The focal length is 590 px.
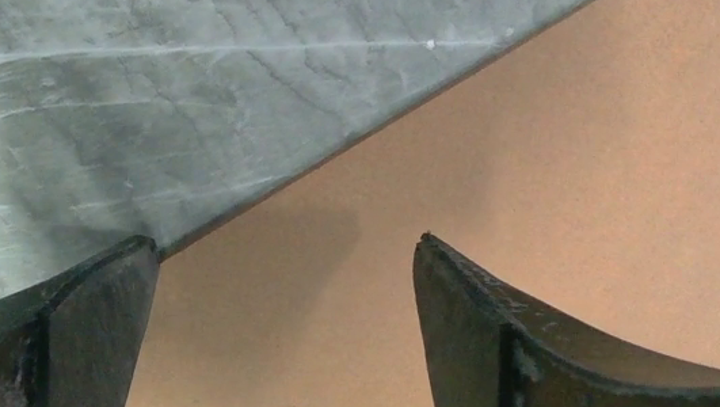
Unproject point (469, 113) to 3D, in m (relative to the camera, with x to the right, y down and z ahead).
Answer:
(0.031, -0.026, 0.171)

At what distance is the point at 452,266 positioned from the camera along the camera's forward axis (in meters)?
0.119

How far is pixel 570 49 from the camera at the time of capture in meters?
0.176

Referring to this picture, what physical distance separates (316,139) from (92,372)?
77 mm

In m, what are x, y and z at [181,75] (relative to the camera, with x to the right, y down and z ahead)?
(-0.040, -0.029, 0.127)

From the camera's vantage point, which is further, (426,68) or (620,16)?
(620,16)

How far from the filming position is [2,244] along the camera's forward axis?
128 millimetres

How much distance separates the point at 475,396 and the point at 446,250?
36 mm

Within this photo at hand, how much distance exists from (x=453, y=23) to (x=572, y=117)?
0.061m

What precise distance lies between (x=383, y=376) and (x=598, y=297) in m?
0.101

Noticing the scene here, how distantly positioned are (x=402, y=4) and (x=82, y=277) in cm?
9.6

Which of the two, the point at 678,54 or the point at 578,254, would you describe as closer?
the point at 678,54

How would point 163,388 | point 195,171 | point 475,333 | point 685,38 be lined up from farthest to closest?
point 685,38 → point 163,388 → point 195,171 → point 475,333

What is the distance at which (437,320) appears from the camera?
126 mm

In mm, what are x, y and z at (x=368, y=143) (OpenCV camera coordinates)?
(2, -17, 160)

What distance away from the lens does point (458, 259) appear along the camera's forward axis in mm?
124

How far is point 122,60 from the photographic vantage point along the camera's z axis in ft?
0.392

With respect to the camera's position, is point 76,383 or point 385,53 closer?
point 76,383

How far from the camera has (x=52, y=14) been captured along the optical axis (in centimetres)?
10.9

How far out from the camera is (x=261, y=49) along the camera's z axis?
0.435 feet

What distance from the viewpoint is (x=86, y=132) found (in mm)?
124

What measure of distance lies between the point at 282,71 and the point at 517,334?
0.082m

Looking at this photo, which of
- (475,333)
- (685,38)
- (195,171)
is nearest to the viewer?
(475,333)
